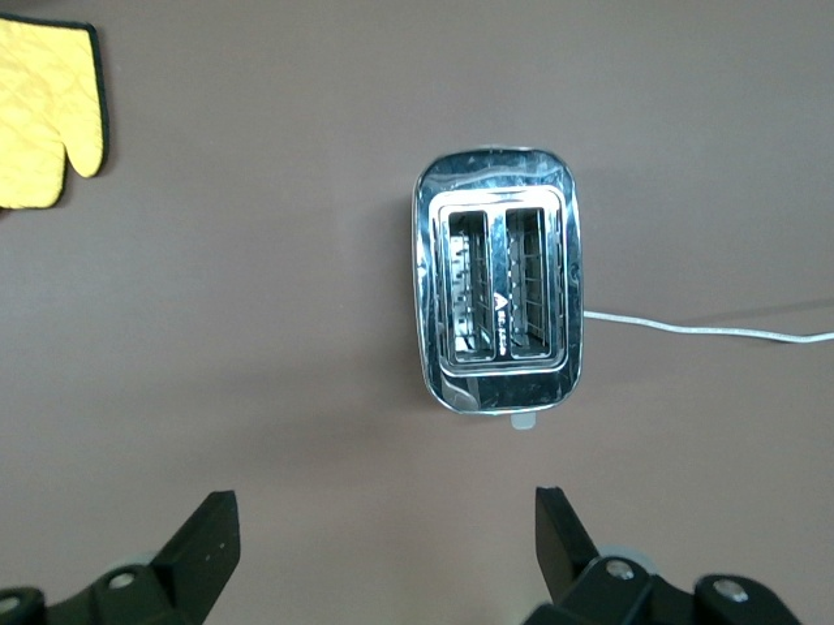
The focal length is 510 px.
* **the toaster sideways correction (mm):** right by 84
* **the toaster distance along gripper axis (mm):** 308
